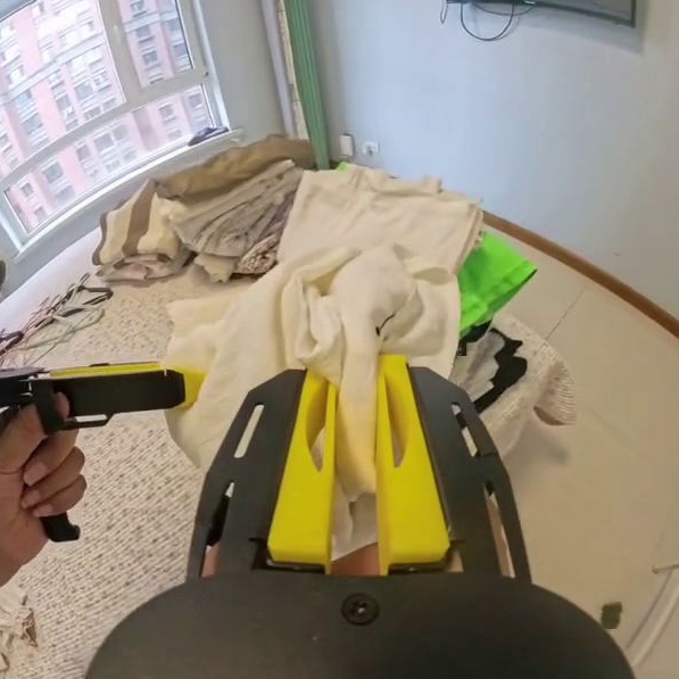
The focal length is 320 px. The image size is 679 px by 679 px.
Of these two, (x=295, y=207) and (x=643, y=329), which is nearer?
(x=295, y=207)

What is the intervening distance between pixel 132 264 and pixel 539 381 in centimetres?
112.6

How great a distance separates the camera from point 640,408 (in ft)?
3.075

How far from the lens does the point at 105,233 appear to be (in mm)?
852

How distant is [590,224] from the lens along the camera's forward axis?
4.310 feet

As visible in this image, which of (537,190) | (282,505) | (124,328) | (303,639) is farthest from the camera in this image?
(537,190)

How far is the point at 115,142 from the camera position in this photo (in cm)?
180.5

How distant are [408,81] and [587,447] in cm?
221.2

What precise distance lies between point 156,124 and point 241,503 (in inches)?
112.81

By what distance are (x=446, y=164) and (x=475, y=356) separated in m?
1.870

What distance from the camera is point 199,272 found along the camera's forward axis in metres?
0.889

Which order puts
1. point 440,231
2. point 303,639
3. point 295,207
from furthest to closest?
point 295,207
point 440,231
point 303,639

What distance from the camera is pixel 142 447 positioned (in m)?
0.539

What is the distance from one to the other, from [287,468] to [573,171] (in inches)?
74.80

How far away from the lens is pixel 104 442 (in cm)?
56.0

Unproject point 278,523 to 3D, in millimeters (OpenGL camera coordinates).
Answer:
(-14, -40, -61)

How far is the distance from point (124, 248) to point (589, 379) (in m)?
1.765

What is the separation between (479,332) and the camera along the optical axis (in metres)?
0.410

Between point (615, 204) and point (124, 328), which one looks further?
point (615, 204)

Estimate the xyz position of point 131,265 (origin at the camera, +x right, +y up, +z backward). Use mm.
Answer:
(-651, 237, -867)

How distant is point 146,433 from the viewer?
55.8 centimetres

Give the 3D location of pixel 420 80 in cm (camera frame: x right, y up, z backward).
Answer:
(46.5, 161.2, -155.6)
